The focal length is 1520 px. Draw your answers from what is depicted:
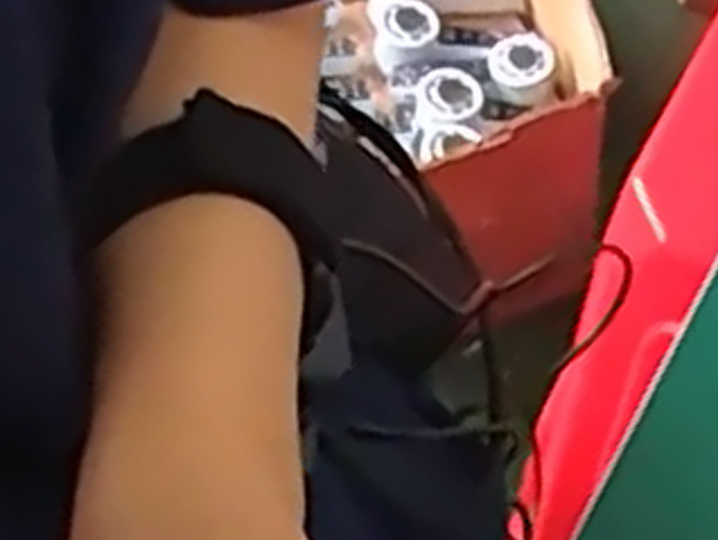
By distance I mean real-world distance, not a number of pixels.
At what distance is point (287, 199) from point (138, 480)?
0.082m

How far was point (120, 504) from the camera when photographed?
0.819 ft

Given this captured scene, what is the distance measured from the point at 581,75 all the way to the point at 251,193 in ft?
3.550

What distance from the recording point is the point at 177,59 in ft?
1.096

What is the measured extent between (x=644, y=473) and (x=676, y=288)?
8.36 inches

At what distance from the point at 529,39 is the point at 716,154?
1.485 feet

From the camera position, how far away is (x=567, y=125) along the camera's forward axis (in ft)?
4.143

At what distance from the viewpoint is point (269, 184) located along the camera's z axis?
31.3cm

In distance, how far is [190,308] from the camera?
0.280 metres

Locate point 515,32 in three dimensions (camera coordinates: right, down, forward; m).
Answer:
(0.145, -0.220, 1.394)

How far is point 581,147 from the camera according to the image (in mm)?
1260

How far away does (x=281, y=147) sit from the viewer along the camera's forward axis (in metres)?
0.321

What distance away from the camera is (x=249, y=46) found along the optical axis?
342mm

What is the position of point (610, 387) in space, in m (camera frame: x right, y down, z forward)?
(0.158, 0.074, 0.949)

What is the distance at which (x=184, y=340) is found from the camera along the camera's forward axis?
0.899ft

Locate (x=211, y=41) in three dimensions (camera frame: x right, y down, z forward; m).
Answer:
(-0.032, -0.050, 0.335)
